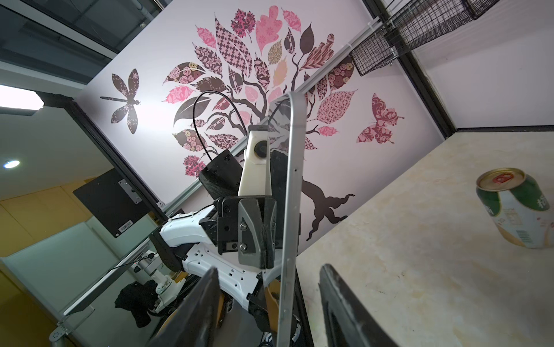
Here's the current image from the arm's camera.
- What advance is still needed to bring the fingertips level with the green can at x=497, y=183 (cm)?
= 20.7
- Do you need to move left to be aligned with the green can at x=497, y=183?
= Nope.
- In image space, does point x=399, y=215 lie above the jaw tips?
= Yep.
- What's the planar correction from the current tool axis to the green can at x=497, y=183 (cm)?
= right by 36.2, down by 7.3
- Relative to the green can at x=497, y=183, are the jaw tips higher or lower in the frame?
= Lower.
